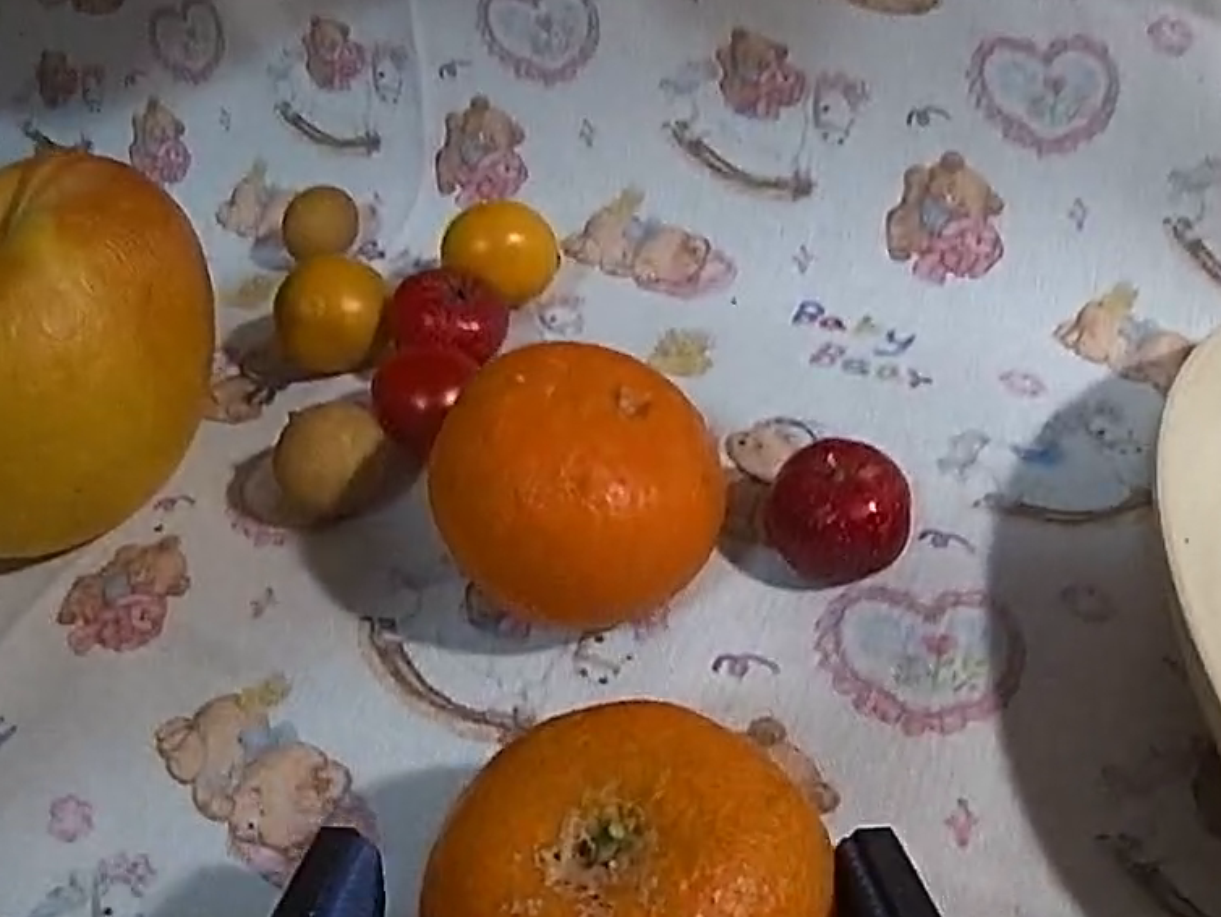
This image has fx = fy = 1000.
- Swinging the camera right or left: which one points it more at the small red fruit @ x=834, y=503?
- Right.
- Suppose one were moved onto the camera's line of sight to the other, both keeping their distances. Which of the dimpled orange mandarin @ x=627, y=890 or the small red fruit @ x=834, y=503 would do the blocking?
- The dimpled orange mandarin.
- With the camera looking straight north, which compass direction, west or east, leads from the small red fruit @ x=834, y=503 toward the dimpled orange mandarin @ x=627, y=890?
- West.
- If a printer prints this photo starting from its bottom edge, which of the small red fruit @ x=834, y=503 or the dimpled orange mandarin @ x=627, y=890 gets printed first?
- The dimpled orange mandarin.
